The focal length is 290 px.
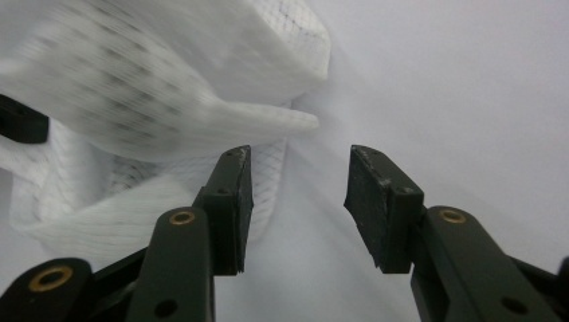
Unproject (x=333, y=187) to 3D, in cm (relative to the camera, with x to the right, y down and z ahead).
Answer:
(2.5, 1.4, 14.9)

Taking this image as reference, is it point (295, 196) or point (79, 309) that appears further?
point (295, 196)

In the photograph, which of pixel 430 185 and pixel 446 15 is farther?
pixel 446 15

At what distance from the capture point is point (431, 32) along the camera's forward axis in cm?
18.7

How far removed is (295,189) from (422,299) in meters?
0.093

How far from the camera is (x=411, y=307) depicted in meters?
0.116

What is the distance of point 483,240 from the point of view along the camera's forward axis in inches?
2.37

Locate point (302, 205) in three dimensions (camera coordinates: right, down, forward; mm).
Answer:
(9, 23, 148)

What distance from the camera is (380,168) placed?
0.083 meters

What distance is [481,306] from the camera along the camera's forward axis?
0.149ft

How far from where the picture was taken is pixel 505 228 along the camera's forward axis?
122 mm

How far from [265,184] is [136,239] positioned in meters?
0.066

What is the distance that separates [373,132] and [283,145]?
50mm

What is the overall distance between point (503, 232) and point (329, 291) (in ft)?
0.255

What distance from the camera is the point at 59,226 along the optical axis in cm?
11.7

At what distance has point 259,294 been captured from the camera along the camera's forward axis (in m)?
0.131

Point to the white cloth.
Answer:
(167, 81)

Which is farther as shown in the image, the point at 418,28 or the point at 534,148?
the point at 418,28
